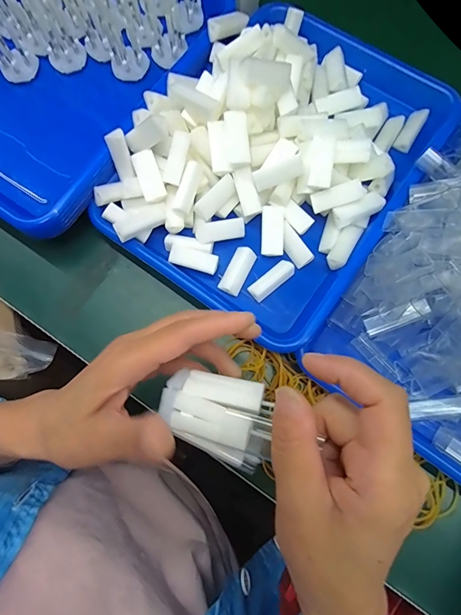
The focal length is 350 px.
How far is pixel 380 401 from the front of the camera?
0.153 metres

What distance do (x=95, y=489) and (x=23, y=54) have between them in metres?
0.433

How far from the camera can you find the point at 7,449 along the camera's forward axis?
22.0 cm

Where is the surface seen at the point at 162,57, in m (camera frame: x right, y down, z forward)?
(-0.071, -0.262, 0.373)

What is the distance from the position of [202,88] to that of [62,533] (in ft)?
1.244

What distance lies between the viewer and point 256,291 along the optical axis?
33.3cm

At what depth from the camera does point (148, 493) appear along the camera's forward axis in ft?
1.161

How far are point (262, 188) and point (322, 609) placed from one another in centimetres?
30.3

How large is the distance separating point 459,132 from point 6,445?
475 millimetres

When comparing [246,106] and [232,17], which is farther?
[232,17]

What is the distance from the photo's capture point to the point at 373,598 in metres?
0.165

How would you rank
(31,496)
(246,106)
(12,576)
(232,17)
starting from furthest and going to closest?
(232,17) → (246,106) → (31,496) → (12,576)

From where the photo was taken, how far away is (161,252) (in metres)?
0.340

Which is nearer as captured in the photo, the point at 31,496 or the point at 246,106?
the point at 31,496

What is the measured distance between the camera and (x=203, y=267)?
0.337 meters

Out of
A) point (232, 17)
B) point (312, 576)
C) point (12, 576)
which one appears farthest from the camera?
point (232, 17)

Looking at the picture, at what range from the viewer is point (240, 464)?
208mm

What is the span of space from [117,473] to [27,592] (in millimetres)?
155

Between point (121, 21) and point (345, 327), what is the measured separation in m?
0.396

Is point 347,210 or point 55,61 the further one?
point 55,61

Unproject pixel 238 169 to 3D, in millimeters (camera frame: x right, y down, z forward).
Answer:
(7, -129, 334)

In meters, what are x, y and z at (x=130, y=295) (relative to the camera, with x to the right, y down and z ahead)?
(-0.101, -0.012, 0.354)

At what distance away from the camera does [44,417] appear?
0.703ft
